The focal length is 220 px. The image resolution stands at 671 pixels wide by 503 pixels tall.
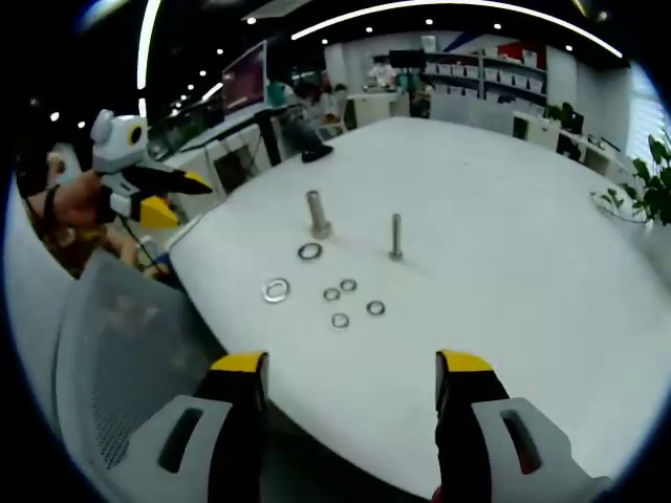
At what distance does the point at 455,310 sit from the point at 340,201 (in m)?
0.27

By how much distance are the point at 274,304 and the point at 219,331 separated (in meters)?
0.08

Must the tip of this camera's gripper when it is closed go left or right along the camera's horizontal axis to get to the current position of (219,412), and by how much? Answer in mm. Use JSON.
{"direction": "left", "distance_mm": 46}

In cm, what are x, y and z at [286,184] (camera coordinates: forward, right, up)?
(48.2, -13.0, 16.4)

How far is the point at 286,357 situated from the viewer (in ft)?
0.63

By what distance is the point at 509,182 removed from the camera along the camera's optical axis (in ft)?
1.23

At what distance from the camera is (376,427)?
0.14 metres

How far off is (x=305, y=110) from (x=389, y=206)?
2194mm

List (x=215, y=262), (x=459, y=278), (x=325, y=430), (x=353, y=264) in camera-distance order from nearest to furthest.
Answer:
1. (x=325, y=430)
2. (x=459, y=278)
3. (x=353, y=264)
4. (x=215, y=262)

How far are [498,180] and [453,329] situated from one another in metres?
0.39

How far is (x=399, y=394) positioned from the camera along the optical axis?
15.3 centimetres

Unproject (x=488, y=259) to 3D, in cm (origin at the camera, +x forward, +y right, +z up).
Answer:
(23.9, 18.3, -0.4)

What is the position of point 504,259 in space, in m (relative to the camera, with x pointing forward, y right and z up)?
(0.233, 0.208, -0.004)

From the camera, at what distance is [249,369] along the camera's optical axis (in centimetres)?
8.0

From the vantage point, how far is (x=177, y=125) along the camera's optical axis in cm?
280.2

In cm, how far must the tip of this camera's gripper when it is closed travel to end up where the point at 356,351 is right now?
6.9

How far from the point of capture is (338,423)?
0.14 m

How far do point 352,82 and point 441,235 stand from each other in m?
4.20

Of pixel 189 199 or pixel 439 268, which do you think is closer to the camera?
pixel 439 268

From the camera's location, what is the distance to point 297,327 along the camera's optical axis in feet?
0.71

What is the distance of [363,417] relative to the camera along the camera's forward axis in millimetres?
144

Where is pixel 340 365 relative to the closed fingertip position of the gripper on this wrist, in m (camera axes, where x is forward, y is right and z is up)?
(0.056, -0.007, -0.036)

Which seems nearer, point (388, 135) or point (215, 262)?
point (215, 262)

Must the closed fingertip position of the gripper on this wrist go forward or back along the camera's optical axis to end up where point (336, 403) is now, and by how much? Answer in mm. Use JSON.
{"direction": "forward", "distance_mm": 30}

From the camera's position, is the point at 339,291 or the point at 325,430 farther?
the point at 339,291

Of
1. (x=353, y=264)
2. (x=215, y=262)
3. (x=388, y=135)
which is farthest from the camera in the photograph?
(x=388, y=135)

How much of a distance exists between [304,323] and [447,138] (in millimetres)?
751
